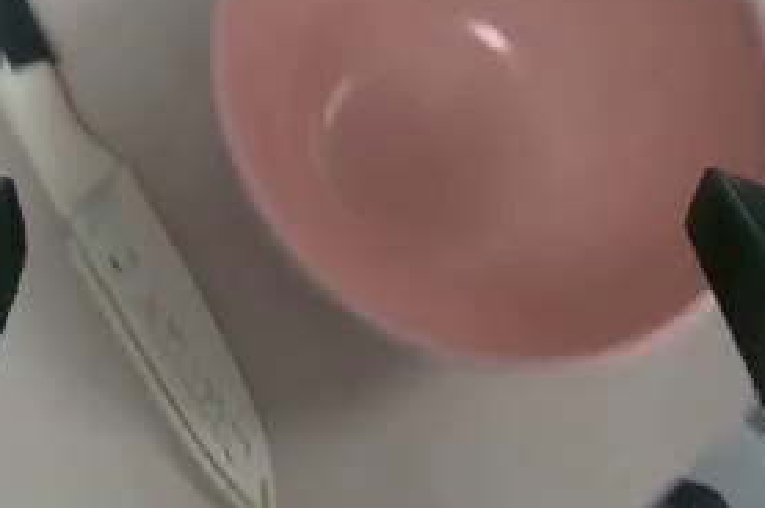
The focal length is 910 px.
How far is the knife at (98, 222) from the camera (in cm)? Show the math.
True size ≈ 2.6 cm
Edge pixels: (67, 240), (144, 197)
Apparent size = sqrt((144 - 67)^2 + (240 - 197)^2) = 88 px
Distance from the camera = focal length * true size / apparent size = 910 * 2.6 / 88 = 26.9 cm
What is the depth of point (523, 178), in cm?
28.6
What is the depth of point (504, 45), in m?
0.29
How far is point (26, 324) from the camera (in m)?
0.26
